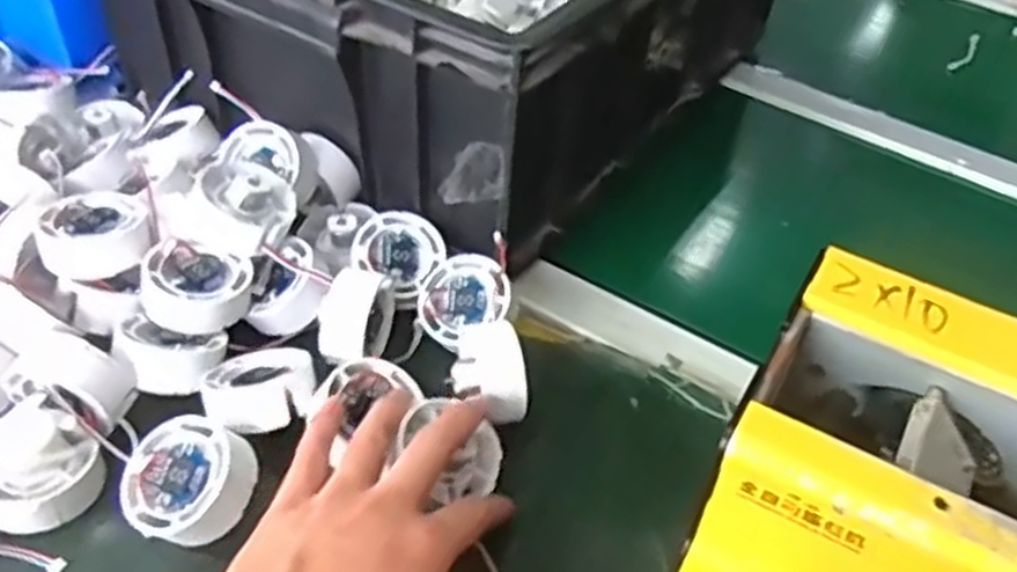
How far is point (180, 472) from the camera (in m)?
0.398
